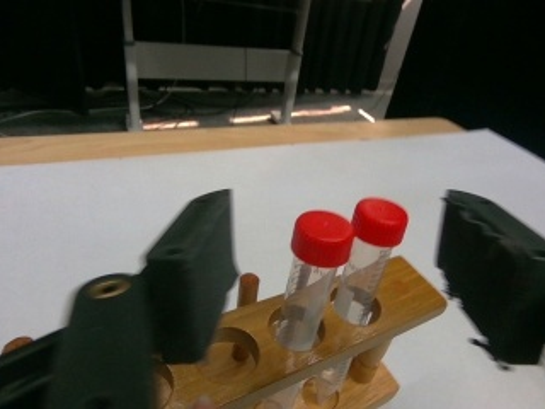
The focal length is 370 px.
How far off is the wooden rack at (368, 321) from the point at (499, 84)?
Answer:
About 1340 mm.
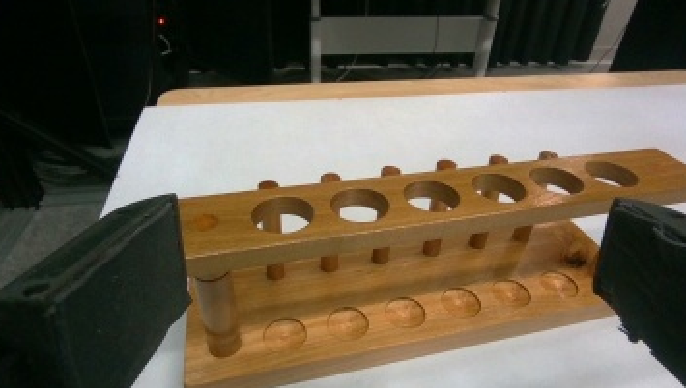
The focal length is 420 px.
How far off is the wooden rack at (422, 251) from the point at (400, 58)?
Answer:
About 2203 mm.
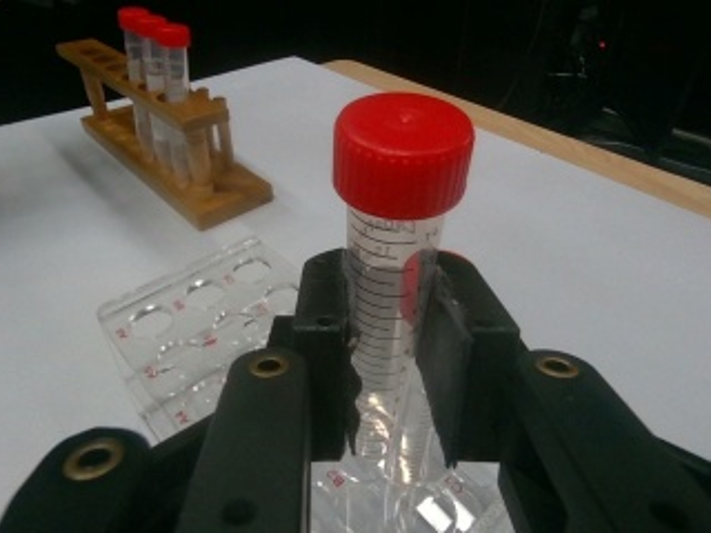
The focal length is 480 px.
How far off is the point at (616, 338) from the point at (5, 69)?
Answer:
About 1024 mm.
